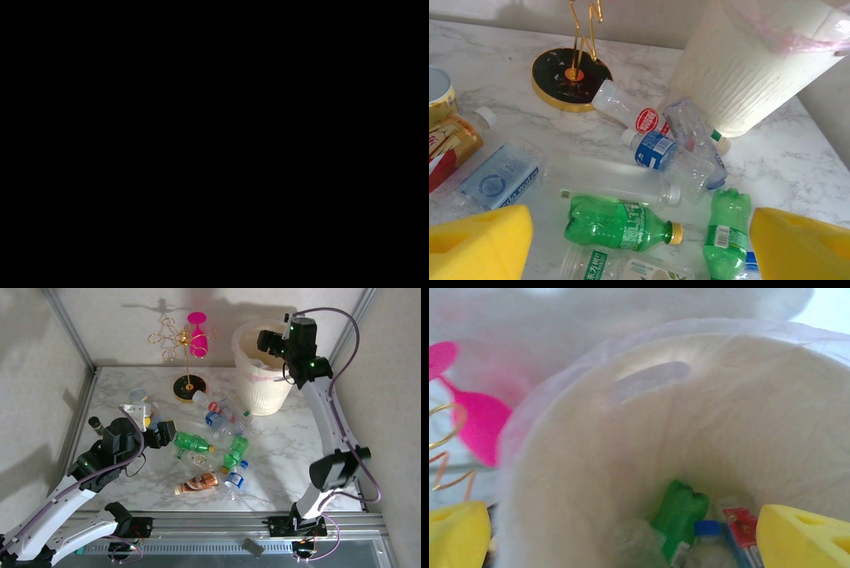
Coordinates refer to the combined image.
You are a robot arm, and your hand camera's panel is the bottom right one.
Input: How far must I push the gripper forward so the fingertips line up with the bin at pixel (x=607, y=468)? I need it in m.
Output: 0.212 m
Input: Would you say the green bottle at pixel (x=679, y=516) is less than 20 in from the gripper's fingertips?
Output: Yep
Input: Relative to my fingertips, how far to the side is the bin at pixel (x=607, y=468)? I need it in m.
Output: 0.019 m left
